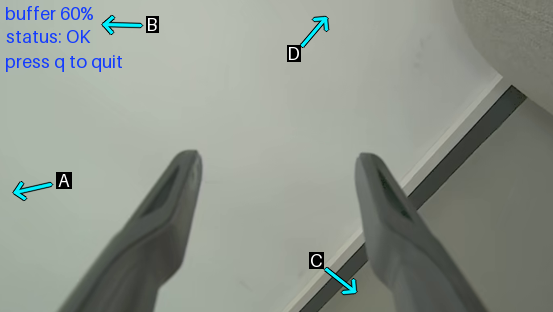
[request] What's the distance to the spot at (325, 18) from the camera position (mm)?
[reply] 544
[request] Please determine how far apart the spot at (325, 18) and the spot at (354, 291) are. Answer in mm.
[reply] 554
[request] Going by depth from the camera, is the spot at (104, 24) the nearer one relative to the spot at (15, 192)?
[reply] Yep
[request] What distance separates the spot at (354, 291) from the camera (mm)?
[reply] 817
